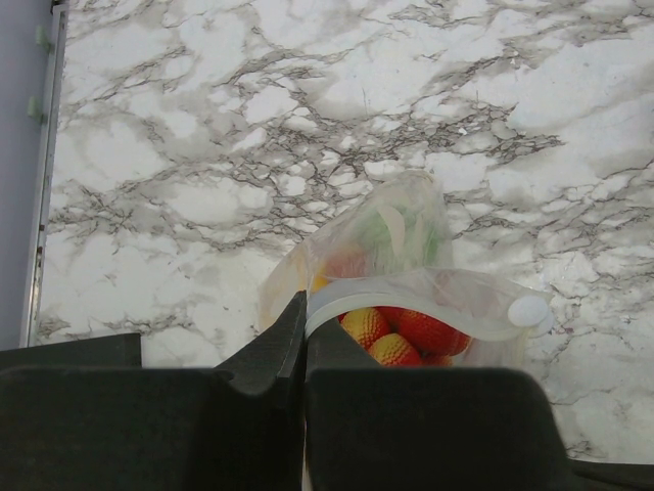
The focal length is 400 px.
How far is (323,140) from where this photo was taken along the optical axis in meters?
0.409

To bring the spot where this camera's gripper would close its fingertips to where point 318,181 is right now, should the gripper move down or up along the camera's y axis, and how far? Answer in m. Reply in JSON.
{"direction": "up", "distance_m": 0.088}

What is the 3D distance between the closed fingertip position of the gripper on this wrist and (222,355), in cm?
27.2

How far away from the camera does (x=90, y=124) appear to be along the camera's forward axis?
0.465m

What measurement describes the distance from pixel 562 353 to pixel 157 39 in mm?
541

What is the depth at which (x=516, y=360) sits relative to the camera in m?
0.340

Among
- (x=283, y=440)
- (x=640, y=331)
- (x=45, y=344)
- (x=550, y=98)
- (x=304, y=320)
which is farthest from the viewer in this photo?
(x=45, y=344)

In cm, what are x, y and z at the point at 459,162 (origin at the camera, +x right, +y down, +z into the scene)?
(12.3, -8.4, 38.1)

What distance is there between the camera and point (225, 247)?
0.408 metres

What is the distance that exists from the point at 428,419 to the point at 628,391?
39.0 cm

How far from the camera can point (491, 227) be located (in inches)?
14.38

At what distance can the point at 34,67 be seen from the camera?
514 millimetres

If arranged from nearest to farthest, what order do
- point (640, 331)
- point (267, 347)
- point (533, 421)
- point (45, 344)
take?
point (533, 421) → point (267, 347) → point (640, 331) → point (45, 344)

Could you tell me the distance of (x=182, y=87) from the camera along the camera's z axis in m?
0.452

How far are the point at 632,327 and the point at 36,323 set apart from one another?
58.9cm

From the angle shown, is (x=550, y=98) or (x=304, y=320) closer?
(x=304, y=320)

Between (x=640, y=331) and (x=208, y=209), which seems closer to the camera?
(x=640, y=331)

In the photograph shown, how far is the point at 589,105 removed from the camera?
0.369m

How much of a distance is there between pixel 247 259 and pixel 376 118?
0.631 feet

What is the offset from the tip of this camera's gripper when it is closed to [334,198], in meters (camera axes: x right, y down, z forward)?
(0.011, -0.070, 0.247)

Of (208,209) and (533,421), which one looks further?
(208,209)

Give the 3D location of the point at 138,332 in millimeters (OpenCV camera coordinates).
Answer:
(-196, 84, 407)

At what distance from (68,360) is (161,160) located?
224 millimetres

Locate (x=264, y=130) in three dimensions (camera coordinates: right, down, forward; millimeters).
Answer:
(-70, -127, 423)

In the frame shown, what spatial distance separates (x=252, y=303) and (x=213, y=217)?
10.0cm

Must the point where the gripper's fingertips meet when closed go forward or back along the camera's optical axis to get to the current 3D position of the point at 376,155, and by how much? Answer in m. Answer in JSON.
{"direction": "forward", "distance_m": 0.248}

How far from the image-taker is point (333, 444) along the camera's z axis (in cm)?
2.9
